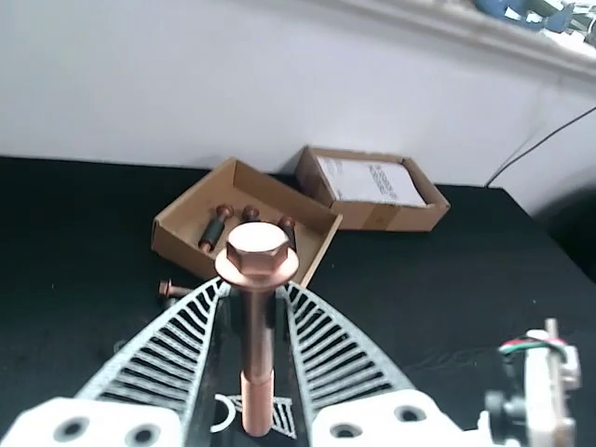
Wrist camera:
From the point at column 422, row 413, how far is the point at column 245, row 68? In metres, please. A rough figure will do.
0.48
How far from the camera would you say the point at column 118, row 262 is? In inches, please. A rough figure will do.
16
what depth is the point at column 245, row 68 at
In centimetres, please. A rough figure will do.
50
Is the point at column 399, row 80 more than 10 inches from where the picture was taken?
Yes
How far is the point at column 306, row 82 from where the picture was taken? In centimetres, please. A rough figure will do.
55
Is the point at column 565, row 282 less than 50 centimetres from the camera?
No
